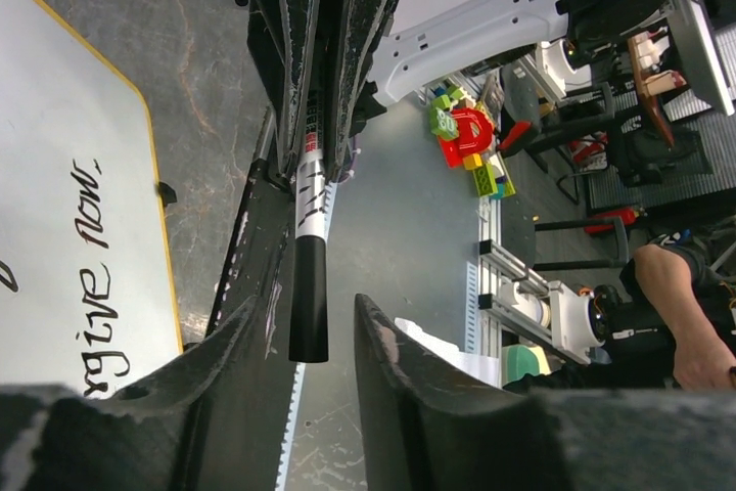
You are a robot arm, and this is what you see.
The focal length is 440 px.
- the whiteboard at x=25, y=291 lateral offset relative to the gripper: 15.5 centimetres left
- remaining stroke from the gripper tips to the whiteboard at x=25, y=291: 5.4 centimetres
